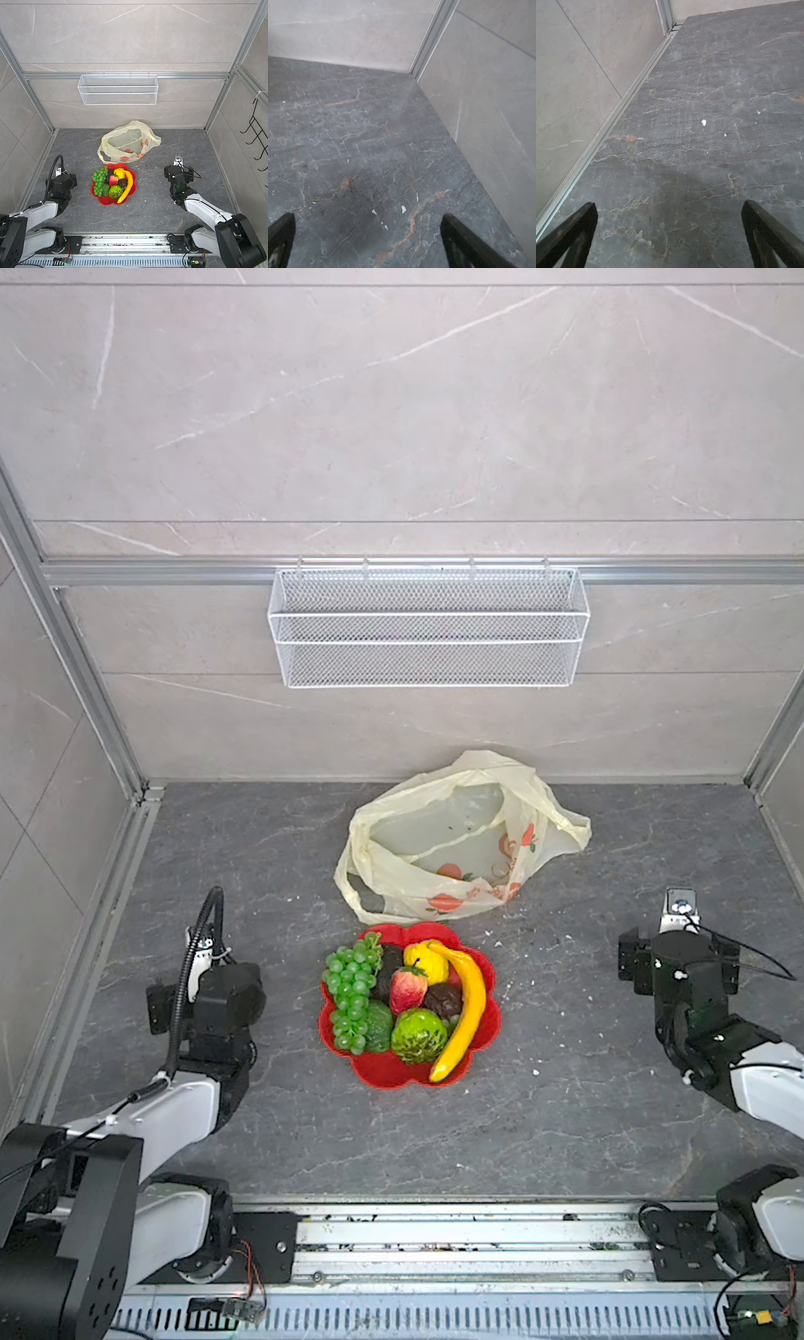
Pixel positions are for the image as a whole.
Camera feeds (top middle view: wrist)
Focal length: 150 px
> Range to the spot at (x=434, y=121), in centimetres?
~41.2 centimeters
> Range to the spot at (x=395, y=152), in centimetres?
~30.1 centimeters
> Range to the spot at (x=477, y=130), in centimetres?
~41.4 centimeters
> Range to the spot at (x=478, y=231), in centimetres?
~27.1 centimeters
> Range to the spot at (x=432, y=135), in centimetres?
~37.5 centimeters
